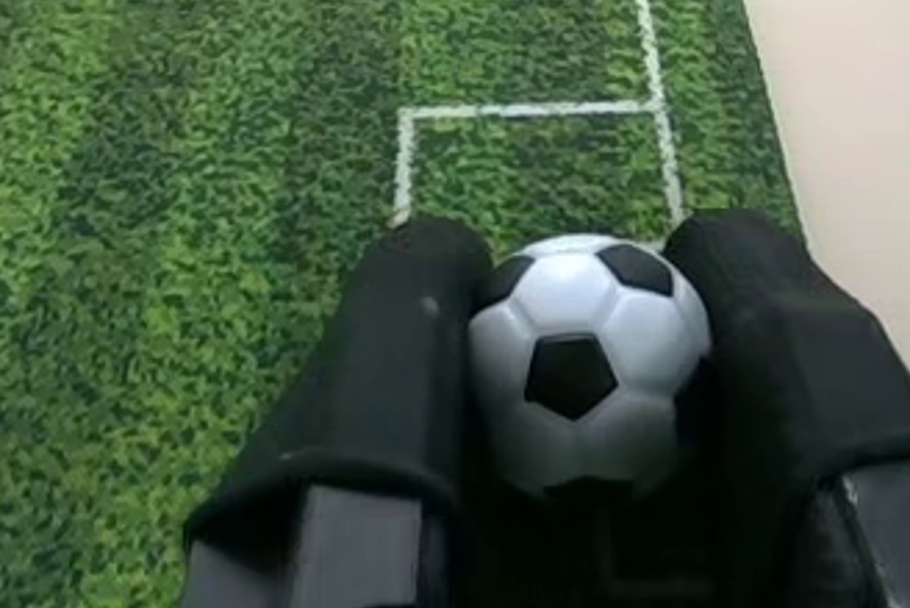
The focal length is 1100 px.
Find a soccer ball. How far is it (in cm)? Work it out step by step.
Location: (581, 359)
Opposite edges: (589, 237), (589, 484)
Apparent size = 484 - 237 = 247 px
Actual size ≈ 1.9 cm
Depth = focal length × actual size / apparent size = 1100 × 1.9 / 247 = 8.5 cm
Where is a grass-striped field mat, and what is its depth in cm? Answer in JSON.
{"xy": [29, 237], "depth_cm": 11.7}
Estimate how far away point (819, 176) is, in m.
0.117
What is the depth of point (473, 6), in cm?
13.7
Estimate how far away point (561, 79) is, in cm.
12.8
